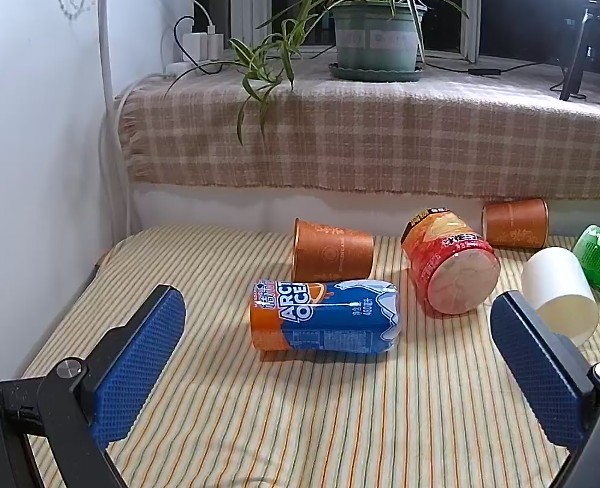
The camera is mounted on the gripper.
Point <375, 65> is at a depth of 0.46 metres.
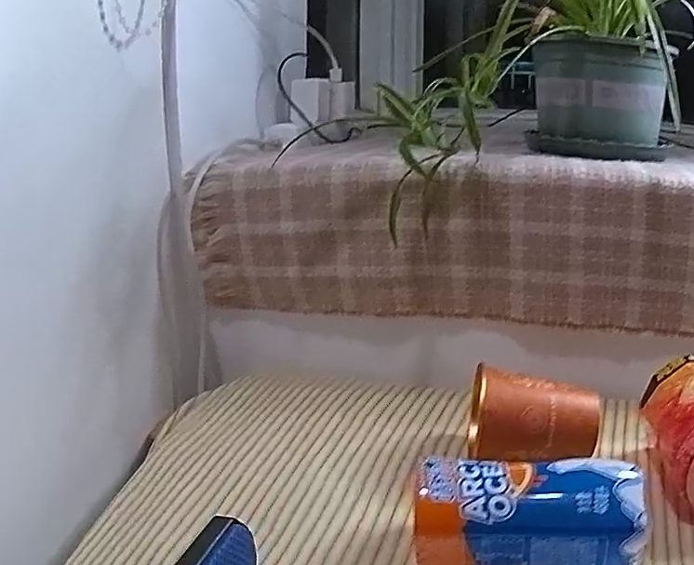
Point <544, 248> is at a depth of 0.42 metres.
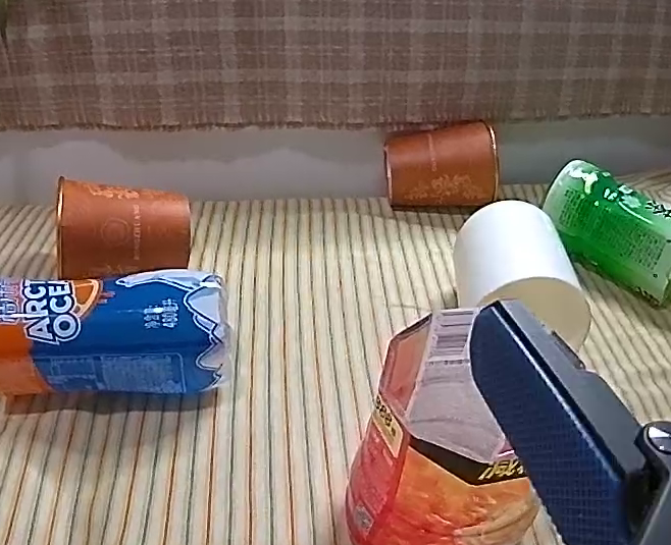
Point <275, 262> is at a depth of 0.43 metres.
